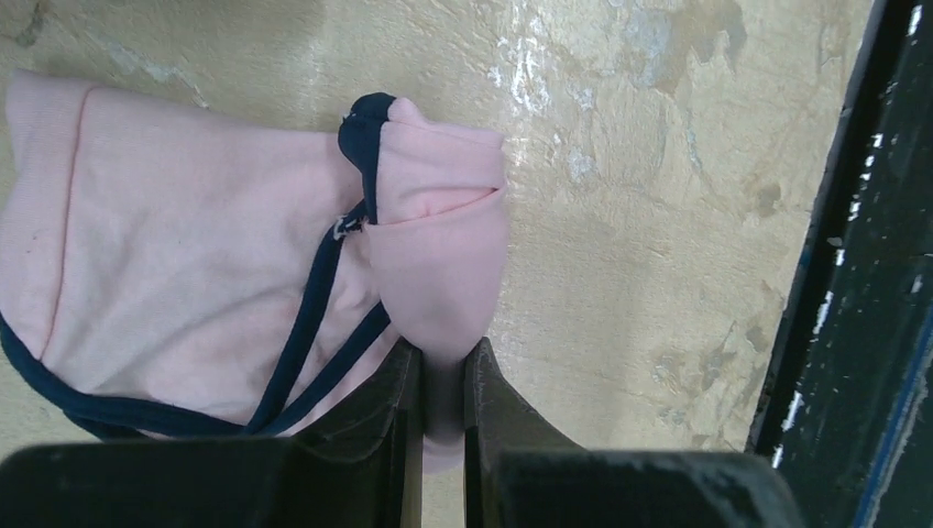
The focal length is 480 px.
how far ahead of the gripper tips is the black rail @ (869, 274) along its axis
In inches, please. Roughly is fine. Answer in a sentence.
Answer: It's 2 inches.
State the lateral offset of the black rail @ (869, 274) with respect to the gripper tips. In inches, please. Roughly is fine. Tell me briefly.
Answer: Around 7 inches right.
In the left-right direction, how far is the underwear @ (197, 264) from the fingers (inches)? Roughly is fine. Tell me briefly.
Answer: About 3 inches left, I think.
